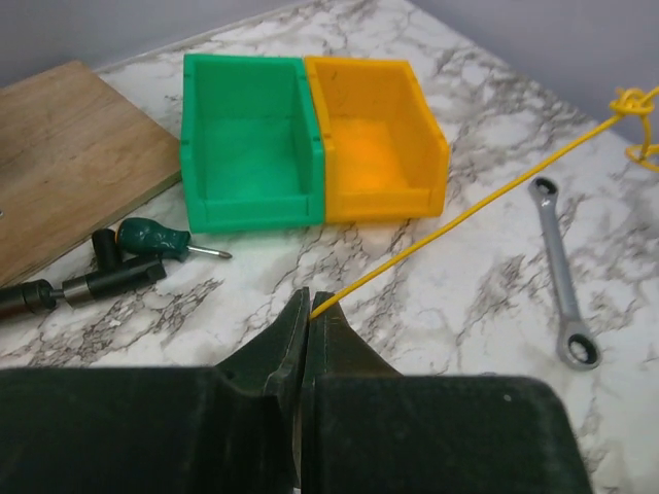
Measured from the camera, is the spot at (141, 128) farther than the screwdriver at pixel (155, 240)?
Yep

Which one is less deep in the scene, the spot at (556, 89) or the spot at (35, 253)? Reply in plain English.
That would be the spot at (35, 253).

is the spot at (95, 219) further away than 50 centimetres from cam
Nope

Tell me how far into the scene the spot at (528, 282) sits, measured from the camera. Measure in centimeters. Reply in plain English.
Somewhere near 40.6 centimetres.

Looking at this photo, what's the depth of the spot at (415, 342)? Measure in centimeters. Reply in plain English.
Estimated at 35.5 centimetres.

please estimate depth for the spot at (446, 78)
Measure in centimeters. Reply in plain English.
About 57.9 centimetres from the camera.

